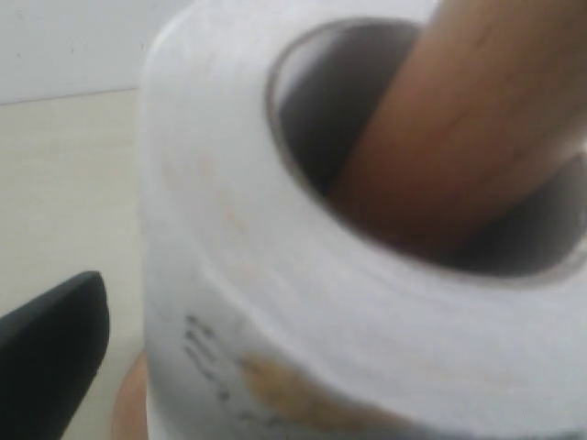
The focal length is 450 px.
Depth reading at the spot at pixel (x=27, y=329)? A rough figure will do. About 3 inches.
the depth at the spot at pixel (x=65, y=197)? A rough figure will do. Approximately 13 inches.
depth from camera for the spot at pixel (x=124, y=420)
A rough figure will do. About 10 inches from the camera.
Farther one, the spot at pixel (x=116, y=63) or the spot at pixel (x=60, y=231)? The spot at pixel (x=116, y=63) is the more distant one.
